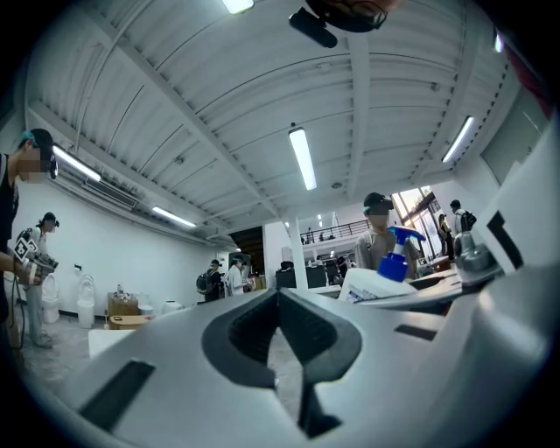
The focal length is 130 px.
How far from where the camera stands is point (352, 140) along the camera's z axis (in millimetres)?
1645

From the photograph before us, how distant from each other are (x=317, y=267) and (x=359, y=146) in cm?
260.6

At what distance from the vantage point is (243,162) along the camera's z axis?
194.7 cm

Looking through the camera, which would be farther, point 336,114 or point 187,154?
point 187,154

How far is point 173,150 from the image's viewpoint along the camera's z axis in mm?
1459

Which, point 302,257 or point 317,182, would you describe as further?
point 302,257

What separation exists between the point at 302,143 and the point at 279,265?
355.7 centimetres

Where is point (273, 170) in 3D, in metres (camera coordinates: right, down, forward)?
(-0.102, -0.923, 2.179)

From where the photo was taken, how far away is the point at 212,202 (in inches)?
111.27

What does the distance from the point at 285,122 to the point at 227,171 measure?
1230 millimetres

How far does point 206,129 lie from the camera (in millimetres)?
1288

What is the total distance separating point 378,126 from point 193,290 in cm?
598.0

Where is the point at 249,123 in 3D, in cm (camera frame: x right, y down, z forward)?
(-36.2, -122.7, 137.2)

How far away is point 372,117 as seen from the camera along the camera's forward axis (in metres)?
1.270

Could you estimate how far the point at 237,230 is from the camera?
3884 mm

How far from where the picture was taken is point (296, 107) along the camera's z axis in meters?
1.227

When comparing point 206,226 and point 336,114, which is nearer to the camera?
point 336,114
